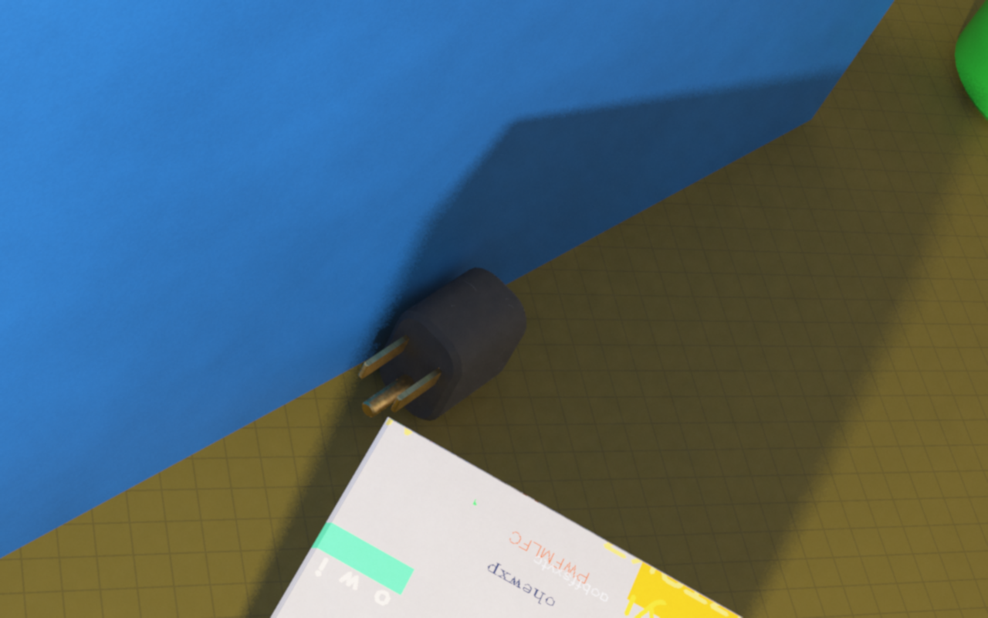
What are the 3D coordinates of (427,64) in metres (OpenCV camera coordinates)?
(-0.014, -0.052, 0.398)

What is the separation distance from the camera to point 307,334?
0.475m

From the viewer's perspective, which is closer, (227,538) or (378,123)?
(378,123)

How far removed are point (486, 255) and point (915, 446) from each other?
15.1 cm

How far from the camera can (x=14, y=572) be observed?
1.480 ft

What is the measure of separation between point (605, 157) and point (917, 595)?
155 millimetres

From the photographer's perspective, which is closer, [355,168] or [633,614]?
[633,614]

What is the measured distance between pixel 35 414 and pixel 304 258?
73 millimetres

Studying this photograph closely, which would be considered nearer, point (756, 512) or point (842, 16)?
point (756, 512)

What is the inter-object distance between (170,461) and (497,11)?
0.507 feet

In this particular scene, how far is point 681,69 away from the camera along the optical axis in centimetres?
51.2

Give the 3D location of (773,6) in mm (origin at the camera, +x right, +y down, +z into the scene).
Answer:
(78, -85, 523)

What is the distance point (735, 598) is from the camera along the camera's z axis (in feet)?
1.695

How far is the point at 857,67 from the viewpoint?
66.9 cm

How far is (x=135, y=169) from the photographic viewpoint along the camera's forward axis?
34.7 cm

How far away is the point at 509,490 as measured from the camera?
321mm

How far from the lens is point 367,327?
0.501m
